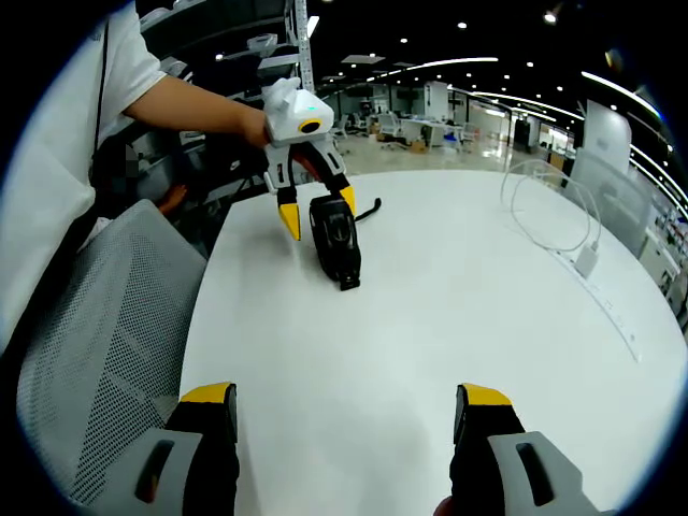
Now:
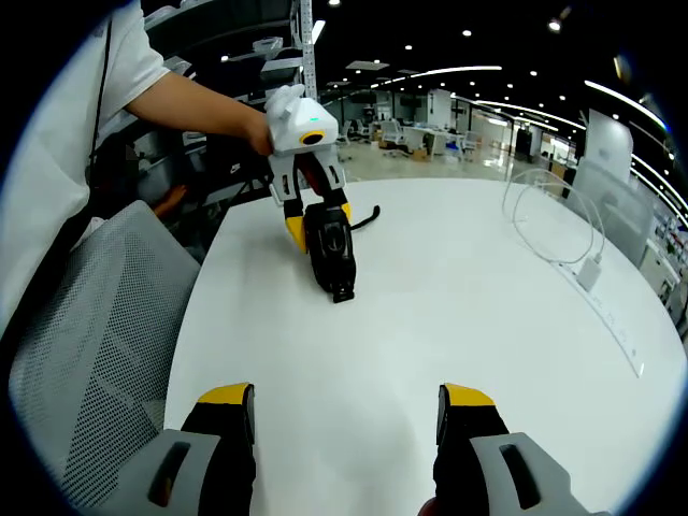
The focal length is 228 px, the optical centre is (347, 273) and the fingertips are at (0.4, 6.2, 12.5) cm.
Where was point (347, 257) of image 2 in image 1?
[352, 246]
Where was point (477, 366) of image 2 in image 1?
[481, 358]
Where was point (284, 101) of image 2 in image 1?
[282, 92]
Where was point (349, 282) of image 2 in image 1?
[355, 270]
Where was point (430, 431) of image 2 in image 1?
[446, 430]
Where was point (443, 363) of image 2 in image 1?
[447, 356]
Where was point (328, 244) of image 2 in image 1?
[333, 234]
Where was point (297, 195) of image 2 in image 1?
[291, 182]
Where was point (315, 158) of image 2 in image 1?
[313, 147]
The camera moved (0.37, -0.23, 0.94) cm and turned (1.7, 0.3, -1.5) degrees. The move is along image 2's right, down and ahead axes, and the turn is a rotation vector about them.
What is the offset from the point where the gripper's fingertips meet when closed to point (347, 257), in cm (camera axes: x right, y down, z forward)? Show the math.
Match in image 1: (352, 246)
Lens distortion: small
Without the rotation = (352, 246) rotated by (-1.7, -0.3, 1.5) degrees = (351, 253)
Disparity in x = 351 - 347 = 4 px, too small to triangulate
Depth ≈ 23.7 cm
Right of the camera = (x - centre x) * depth / focal length = (347 - 347) * 23.7 / 228 = 0.0 cm
Down from the camera = (y - centre y) * depth / focal length = (257 - 273) * 23.7 / 228 = -1.7 cm
From the fingertips = (right, down, depth) - fingertips = (0.0, -1.7, 23.7) - (0.4, 6.2, 12.5) = (-0.4, -7.9, 11.2) cm
Is that point where the fingertips would close? no
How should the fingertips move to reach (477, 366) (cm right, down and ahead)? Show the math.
Match in image 1: (481, 358)
Lens distortion: too large to triangulate
Depth ≈ 17.1 cm
Right of the camera ≈ 11.9 cm
Down from the camera ≈ 8.4 cm
From the fingertips = (right, down, depth) - fingertips = (11.9, 8.4, 17.1) - (0.4, 6.2, 12.5) = (11.5, 2.2, 4.6) cm
Is that point where the fingertips would close? no
